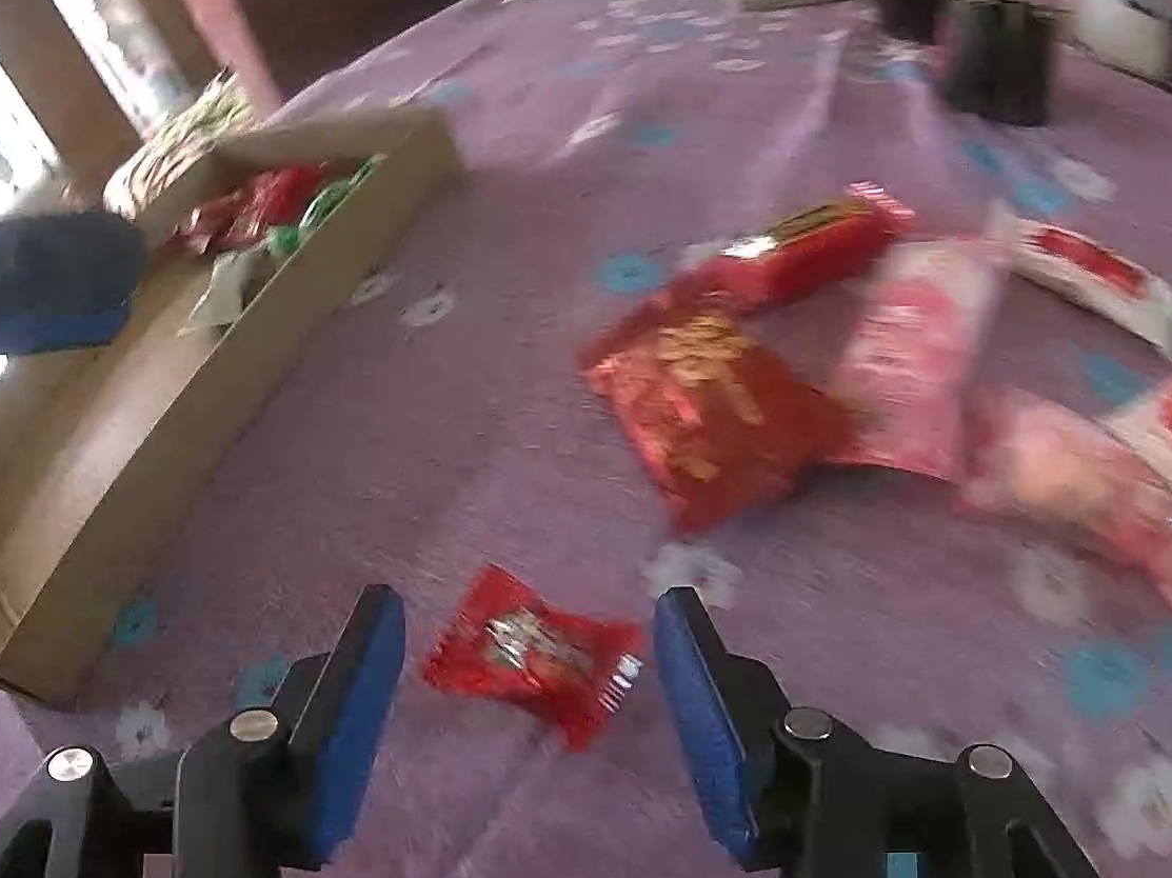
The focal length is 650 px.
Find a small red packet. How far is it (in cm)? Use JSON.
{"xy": [533, 657], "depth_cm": 13.2}
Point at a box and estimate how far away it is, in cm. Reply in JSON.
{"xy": [211, 381], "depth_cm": 20.4}
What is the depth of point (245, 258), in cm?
28.1
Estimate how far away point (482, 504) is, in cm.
17.6
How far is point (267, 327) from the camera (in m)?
0.223
